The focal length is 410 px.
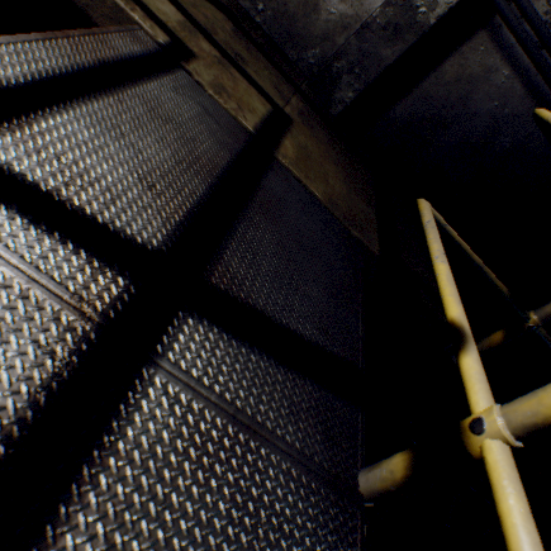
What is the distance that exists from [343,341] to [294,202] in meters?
0.50

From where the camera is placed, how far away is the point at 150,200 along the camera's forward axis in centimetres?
84

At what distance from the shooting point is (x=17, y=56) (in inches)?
31.7

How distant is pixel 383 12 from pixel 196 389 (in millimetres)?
2194

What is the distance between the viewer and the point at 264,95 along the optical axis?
1.66 meters

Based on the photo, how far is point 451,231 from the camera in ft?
4.61

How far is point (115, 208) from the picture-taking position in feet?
2.51

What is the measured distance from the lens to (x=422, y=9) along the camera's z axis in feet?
6.42

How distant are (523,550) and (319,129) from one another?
1817mm

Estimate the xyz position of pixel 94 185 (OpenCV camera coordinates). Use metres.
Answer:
(-0.32, -0.17, 0.76)

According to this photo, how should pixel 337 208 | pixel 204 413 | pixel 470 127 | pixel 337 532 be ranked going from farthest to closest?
pixel 470 127 → pixel 337 208 → pixel 337 532 → pixel 204 413

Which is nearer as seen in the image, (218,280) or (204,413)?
(204,413)

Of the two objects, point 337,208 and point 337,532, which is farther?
point 337,208

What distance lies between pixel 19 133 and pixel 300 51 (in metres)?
2.13

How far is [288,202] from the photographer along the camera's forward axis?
1283 millimetres

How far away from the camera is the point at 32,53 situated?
838mm

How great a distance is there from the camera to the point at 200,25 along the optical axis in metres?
1.60

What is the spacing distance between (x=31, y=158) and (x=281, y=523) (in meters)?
0.70

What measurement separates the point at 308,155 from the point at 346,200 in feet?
0.81

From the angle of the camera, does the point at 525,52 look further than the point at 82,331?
Yes

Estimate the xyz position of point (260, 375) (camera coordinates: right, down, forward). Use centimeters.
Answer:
(-2, 18, 78)

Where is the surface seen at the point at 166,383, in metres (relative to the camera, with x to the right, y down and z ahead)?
(-0.16, 0.16, 0.64)

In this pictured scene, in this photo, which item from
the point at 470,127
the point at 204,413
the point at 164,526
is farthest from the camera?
the point at 470,127
